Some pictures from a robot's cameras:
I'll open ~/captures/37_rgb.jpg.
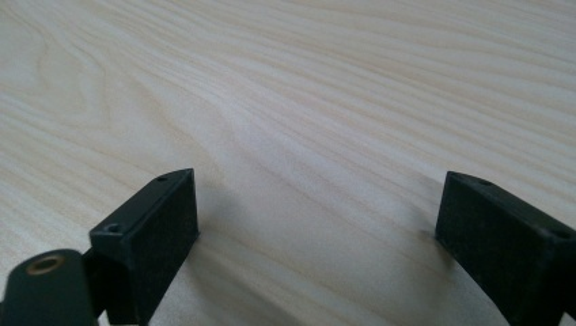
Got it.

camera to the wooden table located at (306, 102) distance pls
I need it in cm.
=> 12.7 cm
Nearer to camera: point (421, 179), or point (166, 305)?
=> point (166, 305)
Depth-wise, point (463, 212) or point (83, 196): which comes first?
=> point (463, 212)
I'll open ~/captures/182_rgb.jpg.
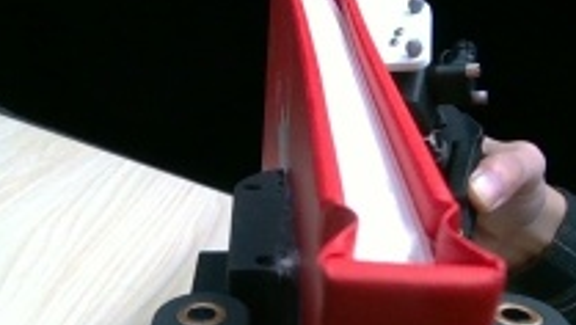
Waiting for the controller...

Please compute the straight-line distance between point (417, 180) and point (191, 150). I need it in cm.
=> 143.8 cm
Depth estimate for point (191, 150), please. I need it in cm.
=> 148.4 cm
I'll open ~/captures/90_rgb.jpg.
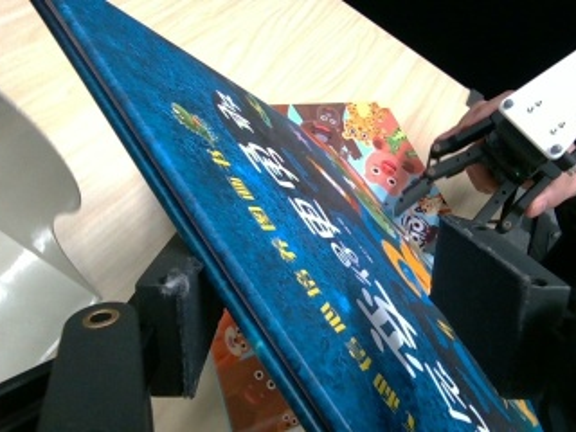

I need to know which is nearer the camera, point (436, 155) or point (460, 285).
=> point (460, 285)
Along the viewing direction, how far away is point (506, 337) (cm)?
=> 7.4 cm
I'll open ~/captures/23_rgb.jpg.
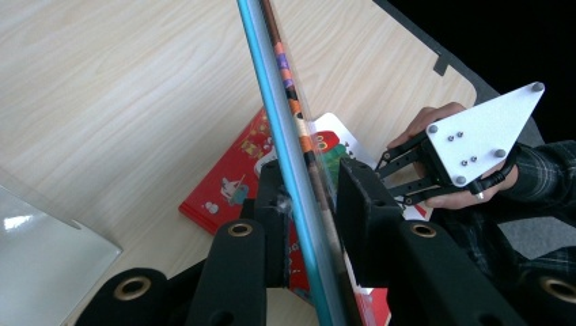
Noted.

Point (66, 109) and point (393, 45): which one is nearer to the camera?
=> point (66, 109)
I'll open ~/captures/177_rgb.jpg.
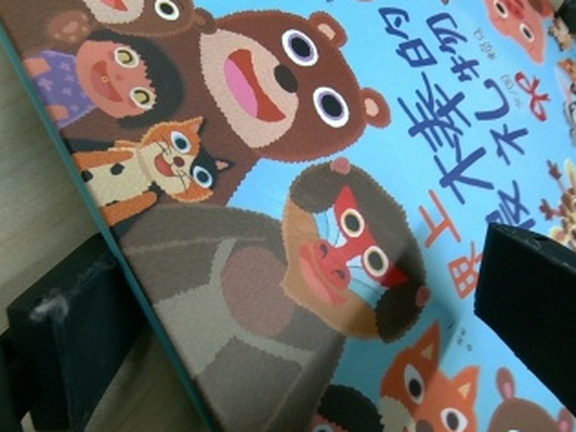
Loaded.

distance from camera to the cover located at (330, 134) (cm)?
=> 9.5 cm
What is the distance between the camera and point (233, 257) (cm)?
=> 7.3 cm
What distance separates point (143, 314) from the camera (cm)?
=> 8.4 cm
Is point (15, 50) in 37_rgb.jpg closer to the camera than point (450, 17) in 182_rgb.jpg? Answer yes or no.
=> yes
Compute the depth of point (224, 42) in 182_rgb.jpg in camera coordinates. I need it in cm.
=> 136.6 cm
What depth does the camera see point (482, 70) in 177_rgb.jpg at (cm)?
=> 15.3 cm
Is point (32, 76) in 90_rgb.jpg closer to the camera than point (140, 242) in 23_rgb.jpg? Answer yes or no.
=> no
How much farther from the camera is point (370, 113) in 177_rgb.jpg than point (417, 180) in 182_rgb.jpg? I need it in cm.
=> 3.5 cm
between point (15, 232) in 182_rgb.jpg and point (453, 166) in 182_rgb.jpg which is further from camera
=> point (15, 232) in 182_rgb.jpg
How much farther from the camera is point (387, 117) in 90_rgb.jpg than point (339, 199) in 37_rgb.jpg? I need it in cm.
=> 32.1 cm
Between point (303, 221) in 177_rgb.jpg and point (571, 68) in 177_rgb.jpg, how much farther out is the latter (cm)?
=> 11.7 cm
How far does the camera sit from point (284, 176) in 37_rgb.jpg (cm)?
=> 11.0 cm
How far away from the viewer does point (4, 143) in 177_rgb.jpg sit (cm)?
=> 9.4 cm
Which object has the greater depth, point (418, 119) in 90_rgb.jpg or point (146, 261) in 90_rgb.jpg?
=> point (418, 119) in 90_rgb.jpg
